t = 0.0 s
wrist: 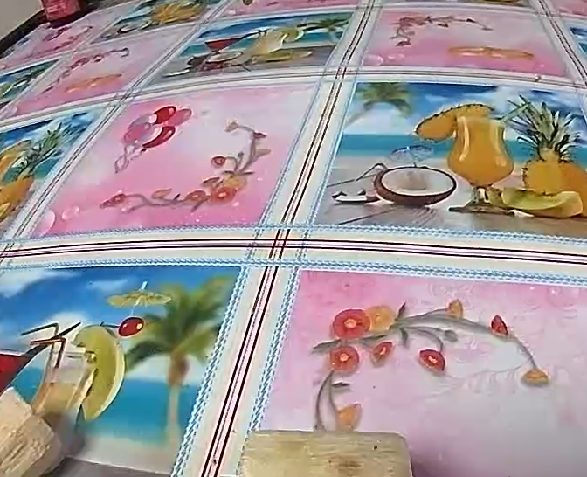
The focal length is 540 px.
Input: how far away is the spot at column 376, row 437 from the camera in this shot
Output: 10.9 centimetres.
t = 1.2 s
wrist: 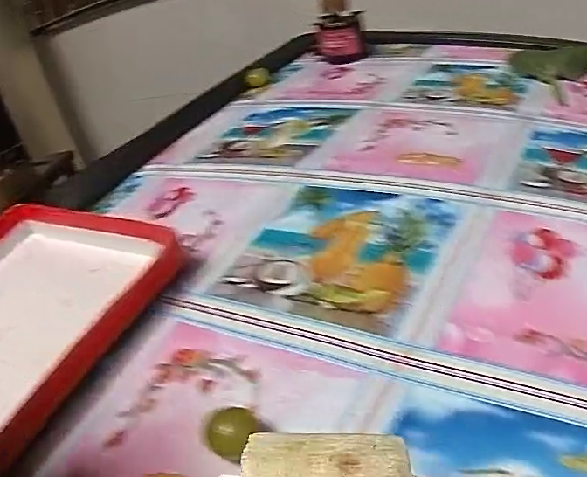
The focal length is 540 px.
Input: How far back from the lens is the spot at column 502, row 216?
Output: 32.5 centimetres.
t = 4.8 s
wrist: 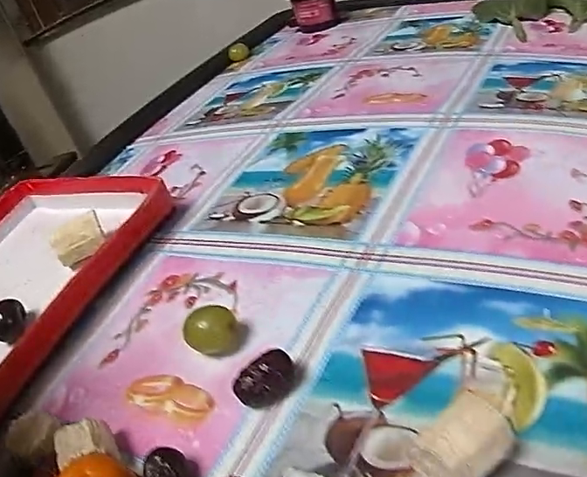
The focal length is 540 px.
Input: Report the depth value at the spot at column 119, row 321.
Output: 30.6 centimetres.
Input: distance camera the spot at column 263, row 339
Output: 25.3 centimetres.
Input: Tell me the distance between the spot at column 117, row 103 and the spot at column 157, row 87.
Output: 22.9 centimetres.
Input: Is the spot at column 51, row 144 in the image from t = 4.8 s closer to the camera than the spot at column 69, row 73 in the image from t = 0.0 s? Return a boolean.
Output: False
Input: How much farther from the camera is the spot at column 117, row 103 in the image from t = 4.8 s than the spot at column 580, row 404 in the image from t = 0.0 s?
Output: 187.8 centimetres.
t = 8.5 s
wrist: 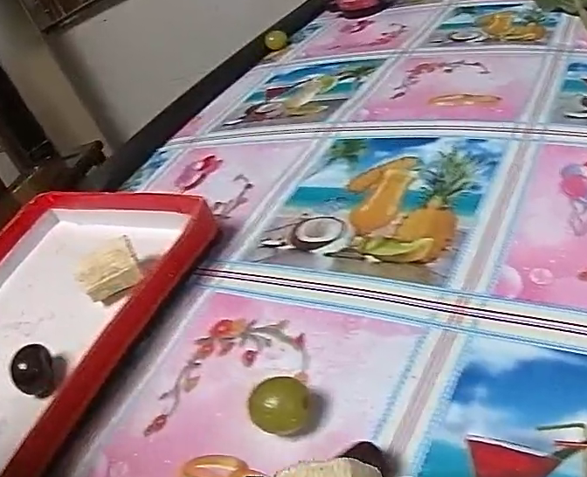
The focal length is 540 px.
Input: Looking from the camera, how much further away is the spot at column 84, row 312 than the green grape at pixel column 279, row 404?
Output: 12.3 centimetres.
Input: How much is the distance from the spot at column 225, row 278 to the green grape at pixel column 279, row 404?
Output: 11.8 centimetres.
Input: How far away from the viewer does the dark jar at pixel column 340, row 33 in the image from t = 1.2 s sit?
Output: 64.7 centimetres.
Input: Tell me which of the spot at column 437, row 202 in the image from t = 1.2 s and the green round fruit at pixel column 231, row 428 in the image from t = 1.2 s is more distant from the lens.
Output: The spot at column 437, row 202 in the image from t = 1.2 s.
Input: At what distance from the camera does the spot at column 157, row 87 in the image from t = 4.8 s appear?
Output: 189.2 centimetres.
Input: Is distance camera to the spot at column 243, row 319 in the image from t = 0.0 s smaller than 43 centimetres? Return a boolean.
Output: True
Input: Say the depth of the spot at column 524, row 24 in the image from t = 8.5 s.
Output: 46.5 centimetres.
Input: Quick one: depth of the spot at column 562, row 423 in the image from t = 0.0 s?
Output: 13.1 centimetres.
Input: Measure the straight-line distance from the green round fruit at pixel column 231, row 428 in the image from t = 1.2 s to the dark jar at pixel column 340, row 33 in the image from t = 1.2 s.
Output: 55.8 centimetres.
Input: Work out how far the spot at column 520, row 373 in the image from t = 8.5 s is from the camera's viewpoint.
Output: 18.9 centimetres.
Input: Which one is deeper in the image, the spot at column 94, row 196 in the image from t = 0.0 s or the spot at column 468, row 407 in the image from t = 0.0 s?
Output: The spot at column 94, row 196 in the image from t = 0.0 s.
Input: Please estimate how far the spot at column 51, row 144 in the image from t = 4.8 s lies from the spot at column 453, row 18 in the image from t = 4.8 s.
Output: 183.6 centimetres.
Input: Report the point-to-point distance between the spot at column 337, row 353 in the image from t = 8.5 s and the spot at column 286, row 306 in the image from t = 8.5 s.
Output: 4.5 centimetres.
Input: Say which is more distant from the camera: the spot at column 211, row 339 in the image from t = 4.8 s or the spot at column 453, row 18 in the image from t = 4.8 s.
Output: The spot at column 453, row 18 in the image from t = 4.8 s.
